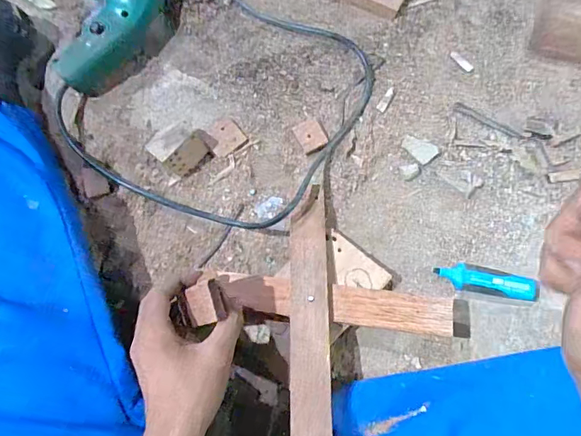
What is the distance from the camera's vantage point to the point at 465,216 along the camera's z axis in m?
0.47

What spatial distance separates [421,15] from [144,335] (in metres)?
0.48

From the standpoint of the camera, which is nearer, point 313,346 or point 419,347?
point 313,346

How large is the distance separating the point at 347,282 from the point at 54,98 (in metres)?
0.40

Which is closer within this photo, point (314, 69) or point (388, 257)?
point (388, 257)

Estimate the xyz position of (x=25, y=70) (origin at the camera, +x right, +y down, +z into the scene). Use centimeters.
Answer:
(-32.5, -18.1, 53.7)

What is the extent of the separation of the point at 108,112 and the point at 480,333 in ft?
1.61

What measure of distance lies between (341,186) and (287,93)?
5.21 inches

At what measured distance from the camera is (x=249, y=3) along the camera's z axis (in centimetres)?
55.6

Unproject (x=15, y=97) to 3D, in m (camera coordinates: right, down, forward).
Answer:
(-0.326, -0.144, 0.520)

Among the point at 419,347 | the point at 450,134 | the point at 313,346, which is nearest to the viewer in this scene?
the point at 313,346

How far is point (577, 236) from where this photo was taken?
0.22 meters

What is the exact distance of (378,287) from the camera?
17.33 inches

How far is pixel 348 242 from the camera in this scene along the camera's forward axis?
0.46 meters

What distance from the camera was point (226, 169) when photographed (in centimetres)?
49.9

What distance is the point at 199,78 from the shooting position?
532mm

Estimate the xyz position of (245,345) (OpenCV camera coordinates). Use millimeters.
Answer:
(-46, 130, 445)

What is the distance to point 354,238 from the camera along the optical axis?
47.6cm

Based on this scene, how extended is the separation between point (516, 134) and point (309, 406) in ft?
1.21

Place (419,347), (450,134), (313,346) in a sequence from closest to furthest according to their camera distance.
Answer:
1. (313,346)
2. (419,347)
3. (450,134)

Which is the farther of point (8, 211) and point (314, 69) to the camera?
point (314, 69)

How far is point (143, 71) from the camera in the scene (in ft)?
1.78

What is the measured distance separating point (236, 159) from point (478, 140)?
27.5cm
